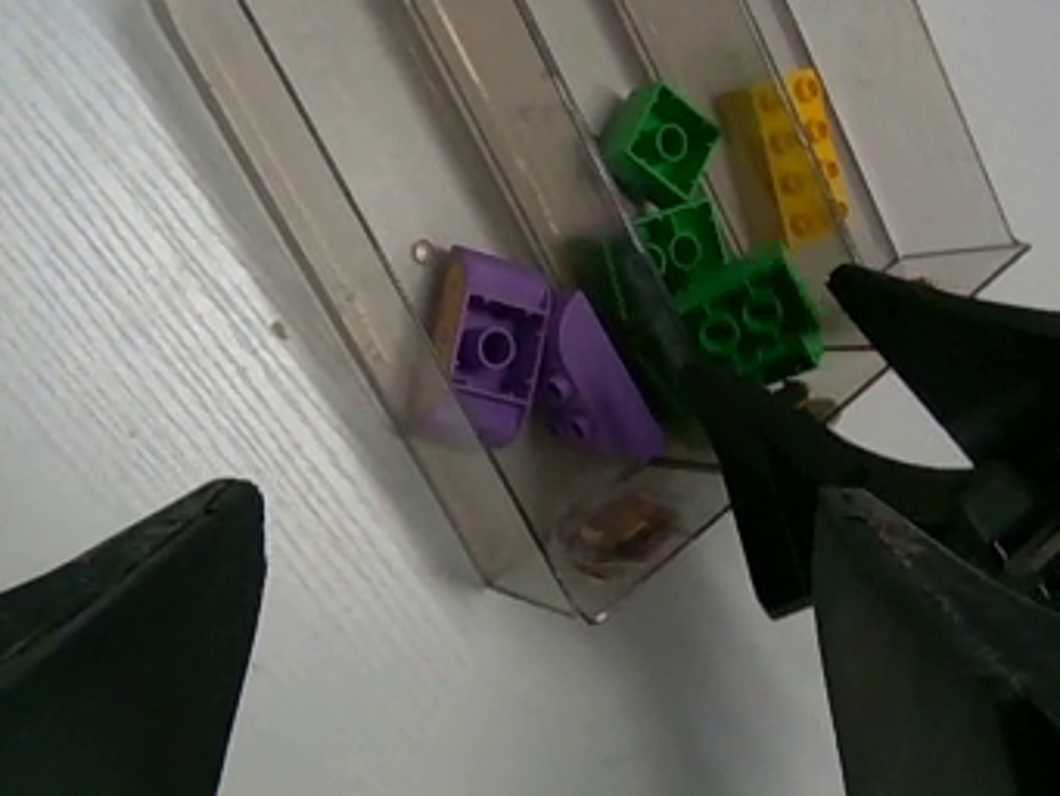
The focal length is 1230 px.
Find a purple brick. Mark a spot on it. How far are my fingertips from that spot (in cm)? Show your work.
Where the fingertips would meet: at (532, 513), depth ≈ 14.9 cm
Purple brick: at (589, 396), depth ≈ 40.4 cm
Ahead = object depth - fingertip depth = 40.4 - 14.9 = 25.5 cm
Right of the fingertips ≈ 1.0 cm
Down from the fingertips ≈ -1.0 cm
Straight-line distance = sqrt(ahead^2 + right^2 + down^2) = sqrt(25.5^2 + 1.0^2 + (-1.0)^2) = 25.5 cm
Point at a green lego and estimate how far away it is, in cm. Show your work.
Pixel: (657, 144)
Opposite edges: (633, 194), (682, 97)
Size in the image = sqrt((682 - 633)^2 + (194 - 97)^2) = 109 px
Real size ≈ 3.9 cm
Distance = focal length * real size / size in the image = 1230 * 3.9 / 109 = 44.0 cm
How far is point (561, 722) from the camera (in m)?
0.436
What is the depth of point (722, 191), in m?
0.471
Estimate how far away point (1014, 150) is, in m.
0.568
